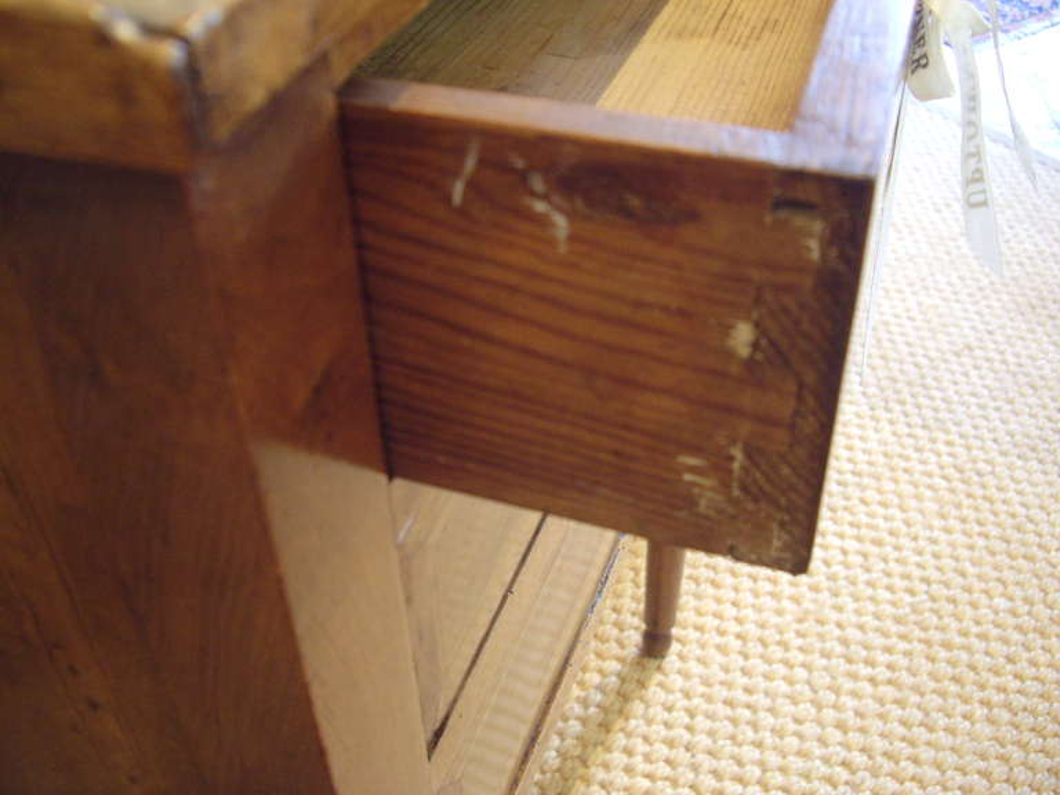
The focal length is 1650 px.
Out of the wood panel at (606, 326) and the tapered wooden leg at (661, 596), closest to the camera is the wood panel.
The true width of the wood panel at (606, 326) is 4.6 inches.
